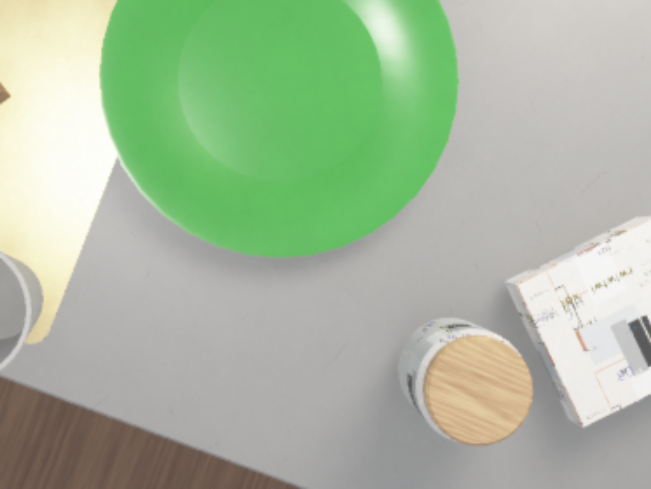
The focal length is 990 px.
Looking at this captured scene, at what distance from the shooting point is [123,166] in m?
0.695

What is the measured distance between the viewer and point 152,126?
701 mm

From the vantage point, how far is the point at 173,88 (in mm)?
707

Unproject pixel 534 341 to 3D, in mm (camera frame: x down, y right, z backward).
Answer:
(70, 153, -728)

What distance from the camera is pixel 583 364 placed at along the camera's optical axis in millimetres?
706

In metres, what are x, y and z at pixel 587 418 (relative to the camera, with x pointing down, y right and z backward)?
(0.122, 0.185, -0.707)

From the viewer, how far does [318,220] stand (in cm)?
71.0

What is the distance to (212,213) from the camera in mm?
704

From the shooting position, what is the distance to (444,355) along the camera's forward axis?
2.054ft

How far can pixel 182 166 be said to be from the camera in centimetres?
70.4

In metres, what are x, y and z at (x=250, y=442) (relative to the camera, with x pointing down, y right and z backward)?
(0.143, -0.054, -0.723)

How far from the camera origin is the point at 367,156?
2.352 feet
